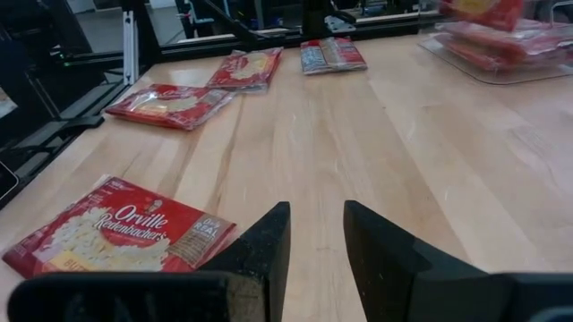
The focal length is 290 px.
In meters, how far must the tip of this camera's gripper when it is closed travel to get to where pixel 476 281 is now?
0.070

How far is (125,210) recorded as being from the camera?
24.9 cm

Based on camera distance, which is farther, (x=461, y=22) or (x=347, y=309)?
(x=461, y=22)

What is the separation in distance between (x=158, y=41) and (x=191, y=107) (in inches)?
12.54

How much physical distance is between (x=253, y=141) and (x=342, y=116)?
0.114m

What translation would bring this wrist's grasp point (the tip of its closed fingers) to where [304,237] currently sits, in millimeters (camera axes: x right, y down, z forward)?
(2, 39, 113)

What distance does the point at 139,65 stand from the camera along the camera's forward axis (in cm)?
59.0

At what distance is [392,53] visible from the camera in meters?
0.516

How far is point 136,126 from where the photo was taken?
397 mm

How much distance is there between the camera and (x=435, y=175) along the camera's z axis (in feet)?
0.848

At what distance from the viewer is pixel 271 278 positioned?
62 mm

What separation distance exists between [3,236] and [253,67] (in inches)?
15.12

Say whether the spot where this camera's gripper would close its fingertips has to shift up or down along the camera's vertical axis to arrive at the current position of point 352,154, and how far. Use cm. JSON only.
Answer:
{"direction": "up", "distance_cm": 2.7}

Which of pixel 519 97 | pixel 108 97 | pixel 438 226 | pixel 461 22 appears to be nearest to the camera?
pixel 438 226

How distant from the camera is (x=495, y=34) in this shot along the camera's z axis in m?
0.389

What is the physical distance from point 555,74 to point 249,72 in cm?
43.2

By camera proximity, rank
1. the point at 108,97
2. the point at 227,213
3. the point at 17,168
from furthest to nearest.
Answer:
the point at 108,97 > the point at 17,168 > the point at 227,213

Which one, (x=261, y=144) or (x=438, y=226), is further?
(x=261, y=144)

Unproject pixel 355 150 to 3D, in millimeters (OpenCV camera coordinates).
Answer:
(70, -12, 301)

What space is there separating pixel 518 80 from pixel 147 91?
20.98 inches

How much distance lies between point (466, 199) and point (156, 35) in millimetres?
637

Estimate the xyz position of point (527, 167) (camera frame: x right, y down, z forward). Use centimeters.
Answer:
(21.2, 0.5, 25.4)

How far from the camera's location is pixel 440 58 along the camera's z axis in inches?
18.62

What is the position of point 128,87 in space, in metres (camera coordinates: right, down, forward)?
(-0.292, -0.138, 0.527)

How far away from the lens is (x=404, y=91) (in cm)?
39.3

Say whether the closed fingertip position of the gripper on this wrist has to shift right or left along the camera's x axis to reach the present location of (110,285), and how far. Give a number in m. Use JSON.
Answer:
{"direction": "left", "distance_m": 0.032}

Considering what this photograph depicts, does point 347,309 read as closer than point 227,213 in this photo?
Yes
